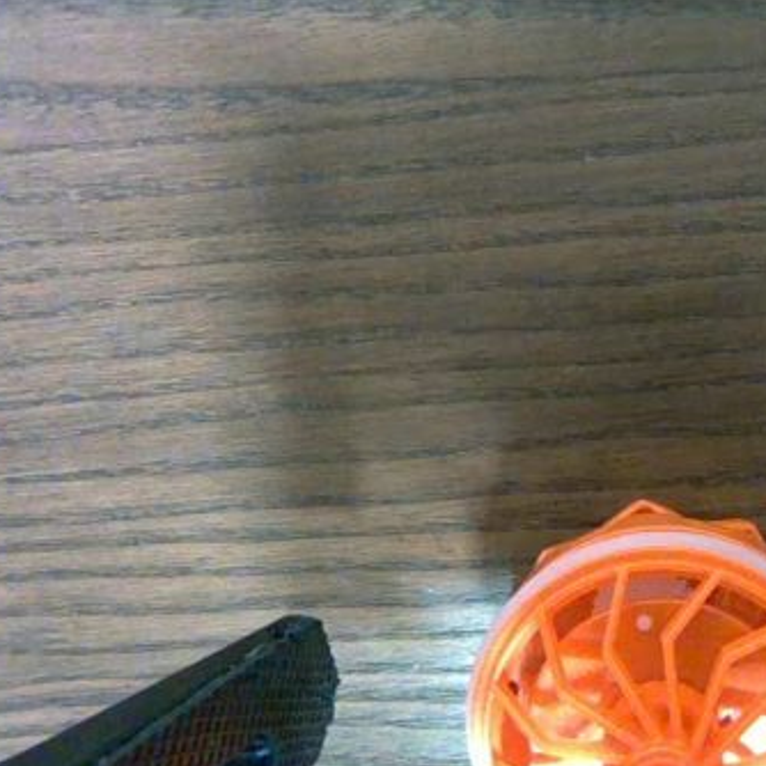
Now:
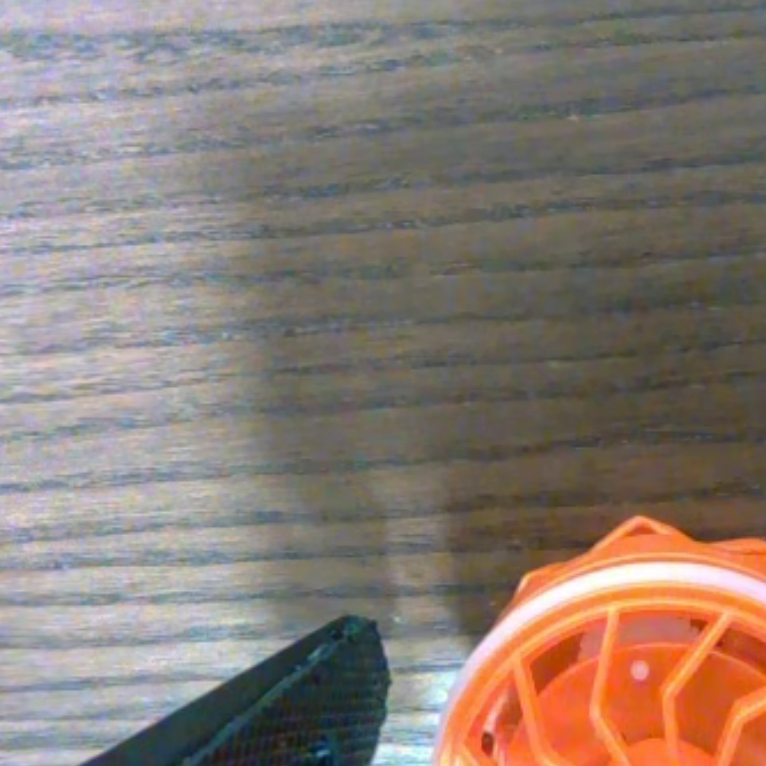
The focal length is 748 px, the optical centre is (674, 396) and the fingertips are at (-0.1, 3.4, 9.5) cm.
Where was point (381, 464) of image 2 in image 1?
[415, 454]
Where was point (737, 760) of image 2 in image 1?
[724, 694]
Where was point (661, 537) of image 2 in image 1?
[661, 516]
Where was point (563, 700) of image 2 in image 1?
[580, 647]
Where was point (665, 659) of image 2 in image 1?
[665, 612]
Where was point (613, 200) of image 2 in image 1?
[621, 229]
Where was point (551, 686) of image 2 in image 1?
[570, 635]
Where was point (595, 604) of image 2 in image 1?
[606, 565]
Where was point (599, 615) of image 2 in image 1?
[610, 575]
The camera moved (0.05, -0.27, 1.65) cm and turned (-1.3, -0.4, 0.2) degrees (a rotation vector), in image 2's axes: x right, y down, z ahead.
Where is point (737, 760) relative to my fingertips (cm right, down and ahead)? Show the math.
In image 1: (724, 694)
Lens distortion: small
Corrected for the turn = (724, 694) rotated by (1.3, 0.4, -0.2) degrees = (730, 674)
Disparity in y = 674 - 760 = -86 px
Pixels from centre = 674 - 396 = 278 px
Depth = (focal length * move down - pixels from centre * move ahead) / disparity = (748 * (-0.27) - 278 * 1.65) / (-86) = (-201.96 - 458.7) / (-86) = -660.66 / (-86) = 7.7 cm
Right of the camera = (x - centre x) * depth / focal length = (737 - 674) * 7.7 / 748 = 0.6 cm
Down from the camera = (y - centre y) * depth / focal length = (760 - 396) * 7.7 / 748 = 3.7 cm
From the fingertips = (right, down, depth) - fingertips = (0.6, 3.7, 7.7) - (-0.1, 3.4, 9.5) = (0.7, 0.3, -1.8) cm
Would the fingertips close on that exact spot? yes
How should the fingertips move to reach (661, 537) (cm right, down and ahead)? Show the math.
In image 1: (661, 516)
Lens distortion: small
Corrected for the turn = (661, 516) rotated by (1.3, 0.4, -0.2) degrees = (667, 499)
Disparity in y = 499 - 537 = -38 px
Pixels from centre = 499 - 396 = 103 px
Depth = (focal length * move down - pixels from centre * move ahead) / disparity = (748 * (-0.27) - 103 * 1.65) / (-38) = (-201.96 - 169.95) / (-38) = -371.91 / (-38) = 9.8 cm
Right of the camera = (x - centre x) * depth / focal length = (661 - 674) * 9.8 / 748 = -0.2 cm
Down from the camera = (y - centre y) * depth / focal length = (537 - 396) * 9.8 / 748 = 1.8 cm
From the fingertips = (right, down, depth) - fingertips = (-0.2, 1.8, 9.8) - (-0.1, 3.4, 9.5) = (-0.1, -1.6, 0.3) cm
Would the fingertips close on that exact spot? maybe
